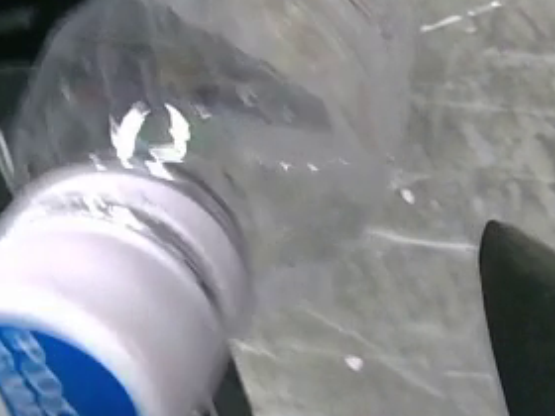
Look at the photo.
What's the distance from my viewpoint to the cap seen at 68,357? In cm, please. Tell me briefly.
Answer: Roughly 7.9 cm.
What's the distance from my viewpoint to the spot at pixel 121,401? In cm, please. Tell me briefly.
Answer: Roughly 7.8 cm.
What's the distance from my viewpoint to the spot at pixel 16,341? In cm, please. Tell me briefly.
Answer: Roughly 8.1 cm.
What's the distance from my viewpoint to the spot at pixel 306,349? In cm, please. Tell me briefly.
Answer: Roughly 47.5 cm.
